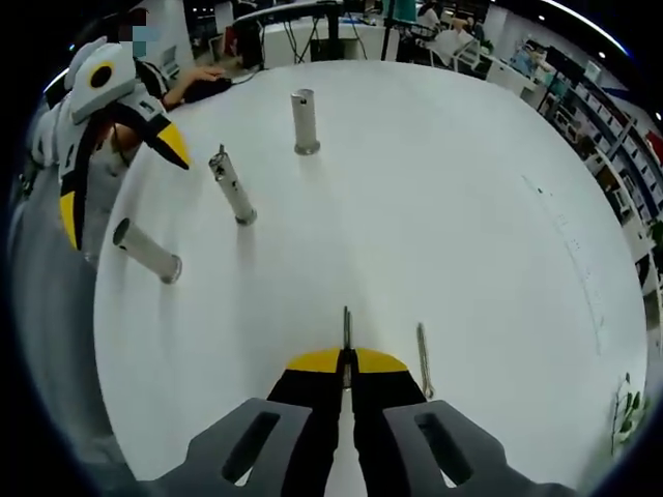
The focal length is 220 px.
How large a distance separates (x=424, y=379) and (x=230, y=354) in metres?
0.126

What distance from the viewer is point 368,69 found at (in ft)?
1.132

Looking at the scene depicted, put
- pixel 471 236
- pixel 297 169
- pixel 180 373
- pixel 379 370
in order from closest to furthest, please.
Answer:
1. pixel 379 370
2. pixel 180 373
3. pixel 471 236
4. pixel 297 169

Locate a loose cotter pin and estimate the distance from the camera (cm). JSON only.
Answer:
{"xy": [422, 357], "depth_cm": 12.3}

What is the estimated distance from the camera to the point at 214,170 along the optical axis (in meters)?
0.108

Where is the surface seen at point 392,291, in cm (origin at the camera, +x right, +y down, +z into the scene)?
(3.4, 2.6, 14.3)

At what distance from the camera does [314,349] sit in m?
0.124

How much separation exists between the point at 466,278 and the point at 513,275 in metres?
0.056

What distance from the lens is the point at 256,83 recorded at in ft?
1.003

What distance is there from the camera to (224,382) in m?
0.110

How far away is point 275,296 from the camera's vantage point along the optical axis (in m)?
0.138

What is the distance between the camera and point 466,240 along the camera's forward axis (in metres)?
0.163

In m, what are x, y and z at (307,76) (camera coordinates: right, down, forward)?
(-0.066, -0.337, 0.314)

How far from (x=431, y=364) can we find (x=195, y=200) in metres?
0.240

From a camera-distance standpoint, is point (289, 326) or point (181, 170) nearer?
point (289, 326)

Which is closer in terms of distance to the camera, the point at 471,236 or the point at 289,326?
the point at 289,326

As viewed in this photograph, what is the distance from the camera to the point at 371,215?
16.9 centimetres

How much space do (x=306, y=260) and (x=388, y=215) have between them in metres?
0.073
